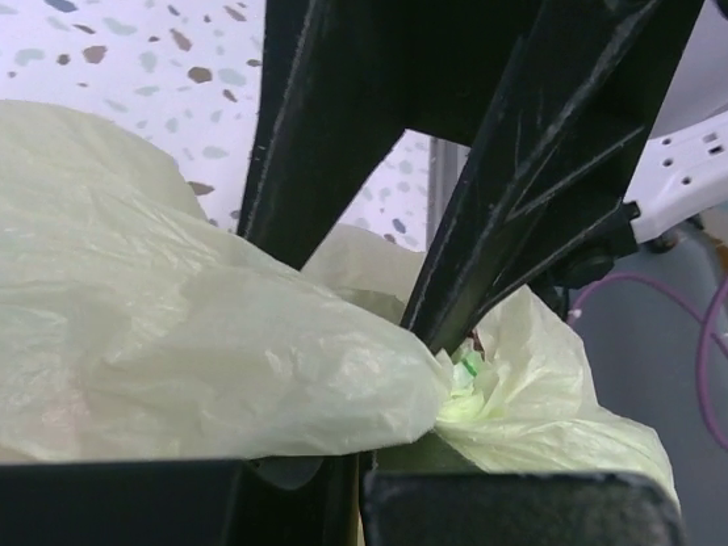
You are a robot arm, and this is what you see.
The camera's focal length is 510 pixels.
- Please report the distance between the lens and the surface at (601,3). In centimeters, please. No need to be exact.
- About 8 cm
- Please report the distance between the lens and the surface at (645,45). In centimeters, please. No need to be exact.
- About 10 cm
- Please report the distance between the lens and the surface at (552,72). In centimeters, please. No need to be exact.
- About 8 cm
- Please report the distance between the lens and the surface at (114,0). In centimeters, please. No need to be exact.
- About 40 cm
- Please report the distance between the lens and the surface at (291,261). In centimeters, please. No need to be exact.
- About 13 cm
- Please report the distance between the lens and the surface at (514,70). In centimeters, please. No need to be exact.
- About 9 cm
